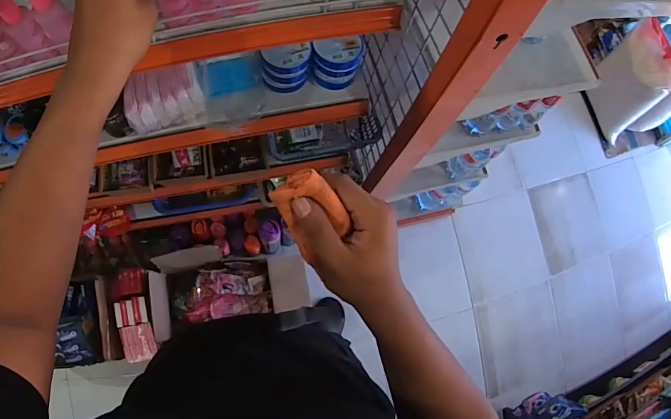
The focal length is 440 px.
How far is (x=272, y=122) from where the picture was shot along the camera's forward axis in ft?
2.273

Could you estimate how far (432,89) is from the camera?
55.5 cm

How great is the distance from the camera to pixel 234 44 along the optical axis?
470mm

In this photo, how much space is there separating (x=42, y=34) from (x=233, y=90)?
0.346 meters

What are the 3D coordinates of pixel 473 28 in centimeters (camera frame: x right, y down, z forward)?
(15.4, -18.2, 41.7)

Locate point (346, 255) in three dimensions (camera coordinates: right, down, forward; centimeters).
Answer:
(1.0, 3.8, 36.6)

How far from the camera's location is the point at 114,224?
1082 millimetres

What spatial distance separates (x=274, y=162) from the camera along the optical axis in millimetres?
904

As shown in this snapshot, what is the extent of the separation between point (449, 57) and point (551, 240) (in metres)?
1.540

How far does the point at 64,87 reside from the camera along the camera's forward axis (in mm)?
301

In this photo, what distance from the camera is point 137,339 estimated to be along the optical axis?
1.177 metres

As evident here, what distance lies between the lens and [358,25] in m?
0.492

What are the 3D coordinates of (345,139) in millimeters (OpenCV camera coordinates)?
(23, -150, 951)

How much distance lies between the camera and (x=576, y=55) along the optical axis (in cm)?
70.2
